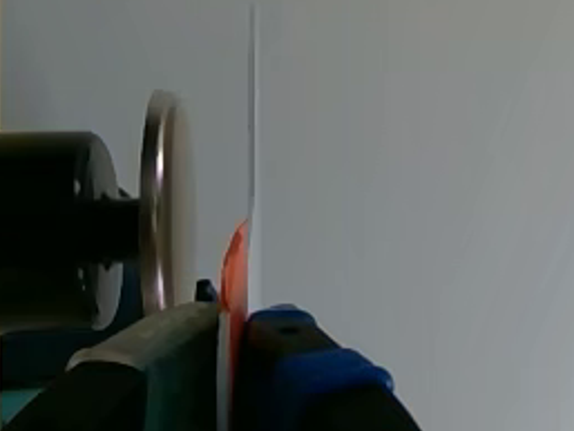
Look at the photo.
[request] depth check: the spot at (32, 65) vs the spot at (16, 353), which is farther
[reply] The spot at (32, 65).
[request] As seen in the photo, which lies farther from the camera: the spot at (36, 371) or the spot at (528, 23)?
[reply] The spot at (528, 23).
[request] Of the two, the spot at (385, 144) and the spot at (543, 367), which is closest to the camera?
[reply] The spot at (385, 144).
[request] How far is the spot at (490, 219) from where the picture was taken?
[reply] 1.045 m.
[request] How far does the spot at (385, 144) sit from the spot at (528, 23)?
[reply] 0.197 m.
